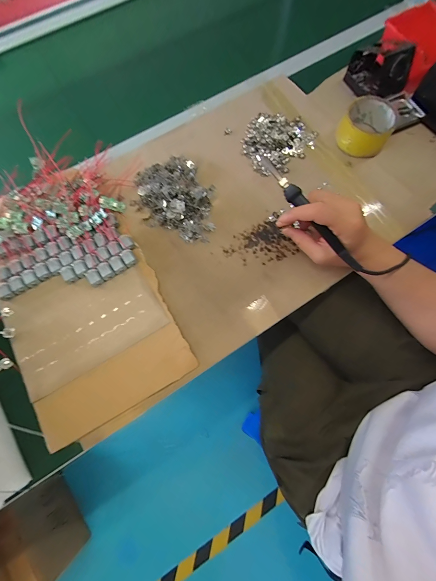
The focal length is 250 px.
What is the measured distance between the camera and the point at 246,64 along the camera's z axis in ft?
3.626

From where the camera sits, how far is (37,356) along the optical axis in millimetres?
348

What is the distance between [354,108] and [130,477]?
4.389ft

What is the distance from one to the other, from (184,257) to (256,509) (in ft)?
3.457

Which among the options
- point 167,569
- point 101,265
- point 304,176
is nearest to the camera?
point 101,265

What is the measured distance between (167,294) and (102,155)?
11.31 inches

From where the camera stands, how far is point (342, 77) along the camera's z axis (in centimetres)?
49.2

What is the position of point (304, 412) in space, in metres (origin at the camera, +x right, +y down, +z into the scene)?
(0.156, 0.220, 0.451)

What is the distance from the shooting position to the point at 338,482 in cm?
39.4

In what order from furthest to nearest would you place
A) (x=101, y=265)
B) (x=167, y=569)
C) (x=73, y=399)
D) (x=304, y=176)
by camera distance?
(x=167, y=569) → (x=304, y=176) → (x=101, y=265) → (x=73, y=399)

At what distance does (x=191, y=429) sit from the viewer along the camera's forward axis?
41.21 inches

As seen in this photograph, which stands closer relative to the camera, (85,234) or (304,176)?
(85,234)

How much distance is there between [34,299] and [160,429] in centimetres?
88.4

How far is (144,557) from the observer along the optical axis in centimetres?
91.5

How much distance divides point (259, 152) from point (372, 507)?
514mm

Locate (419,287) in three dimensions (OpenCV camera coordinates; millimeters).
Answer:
(296, -5, 367)

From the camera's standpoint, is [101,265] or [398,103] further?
[398,103]

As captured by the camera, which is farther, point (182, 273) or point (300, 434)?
point (300, 434)

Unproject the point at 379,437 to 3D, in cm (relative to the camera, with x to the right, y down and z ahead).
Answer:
(22.0, 20.1, 34.1)

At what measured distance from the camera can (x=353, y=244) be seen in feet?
1.083

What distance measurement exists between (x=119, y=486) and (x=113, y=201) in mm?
1095

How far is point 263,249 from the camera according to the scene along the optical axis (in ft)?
1.324

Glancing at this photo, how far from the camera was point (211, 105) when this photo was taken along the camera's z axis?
48.6 centimetres
